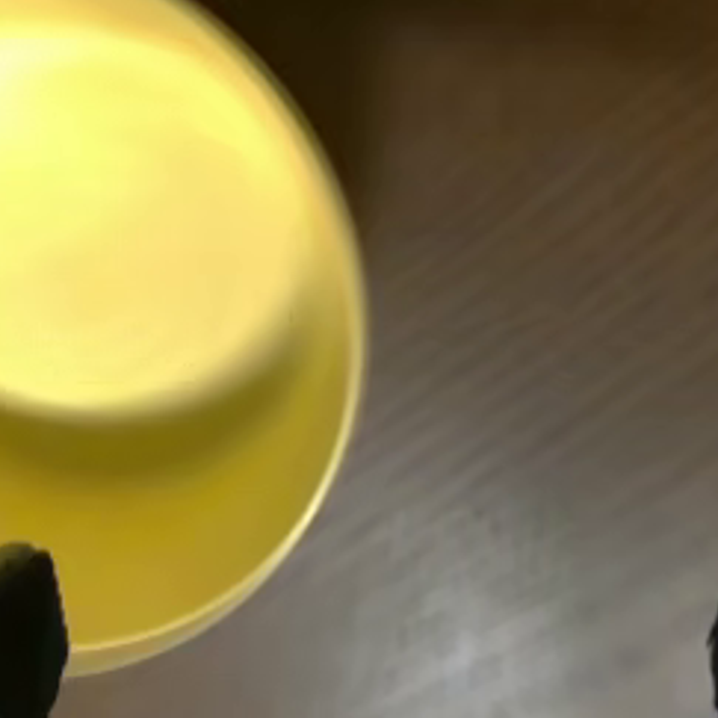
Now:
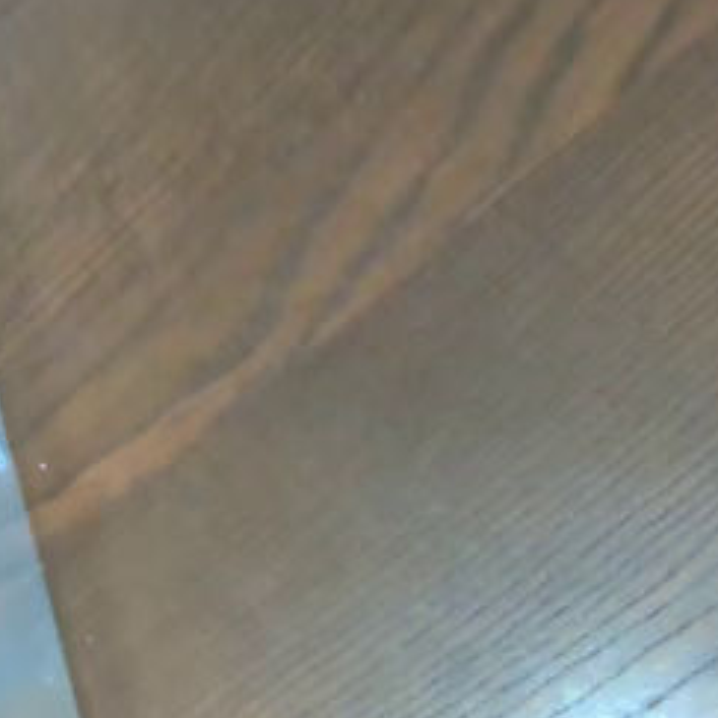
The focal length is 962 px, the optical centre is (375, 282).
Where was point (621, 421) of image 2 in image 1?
[631, 223]
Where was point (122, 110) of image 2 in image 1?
out of view
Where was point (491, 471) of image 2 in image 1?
[395, 304]
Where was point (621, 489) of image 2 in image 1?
[618, 339]
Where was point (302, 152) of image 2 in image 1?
out of view
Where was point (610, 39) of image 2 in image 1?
out of view
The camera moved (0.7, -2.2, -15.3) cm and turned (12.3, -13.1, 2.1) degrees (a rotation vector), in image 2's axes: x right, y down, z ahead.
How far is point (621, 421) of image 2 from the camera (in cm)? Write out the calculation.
Same point in image 1: (631, 223)
Lens distortion: small
Without the rotation = (631, 223) rotated by (-12.3, 13.1, -2.1) degrees = (892, 421)
Shift in x = 892 - 621 = 271 px
Pixels from centre = 892 - 375 = 517 px
Depth = (focal length · move right - pixels from centre · move ahead) / shift = (962 · 0.7 - 517 · (-15.3)) / 271 = (673.4 - (-7910.1)) / 271 = 8583.5 / 271 = 31.7 cm
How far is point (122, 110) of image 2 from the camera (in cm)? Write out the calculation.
Same point in image 1: out of view, so can't triangulate
Estimated depth ≈ 37.1 cm
